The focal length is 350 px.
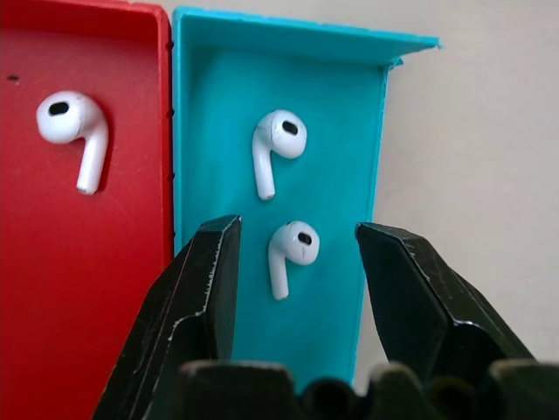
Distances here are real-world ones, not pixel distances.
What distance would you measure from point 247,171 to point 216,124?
2.0 cm

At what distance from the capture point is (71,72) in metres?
0.11

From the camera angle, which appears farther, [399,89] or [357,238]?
[399,89]

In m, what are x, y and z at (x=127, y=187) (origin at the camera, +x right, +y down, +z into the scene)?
(-0.051, -0.007, 0.120)

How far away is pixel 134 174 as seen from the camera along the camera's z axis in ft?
0.39

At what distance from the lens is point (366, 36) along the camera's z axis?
94 millimetres

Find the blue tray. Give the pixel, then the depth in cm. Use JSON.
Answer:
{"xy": [367, 132], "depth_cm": 12.9}

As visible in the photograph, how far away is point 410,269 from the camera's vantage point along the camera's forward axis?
0.07 m

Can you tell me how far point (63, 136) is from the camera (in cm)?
10.1

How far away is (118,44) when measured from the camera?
10.9cm

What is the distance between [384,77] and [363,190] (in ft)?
0.14

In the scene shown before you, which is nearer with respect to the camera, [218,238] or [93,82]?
[218,238]

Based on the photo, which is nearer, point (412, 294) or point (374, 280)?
point (412, 294)

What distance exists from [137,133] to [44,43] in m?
0.04

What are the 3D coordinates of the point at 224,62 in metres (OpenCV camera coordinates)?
(-0.017, -0.048, 0.114)

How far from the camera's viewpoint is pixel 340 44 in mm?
103

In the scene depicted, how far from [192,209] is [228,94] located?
1.61 inches

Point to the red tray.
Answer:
(53, 289)

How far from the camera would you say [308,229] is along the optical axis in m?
0.12
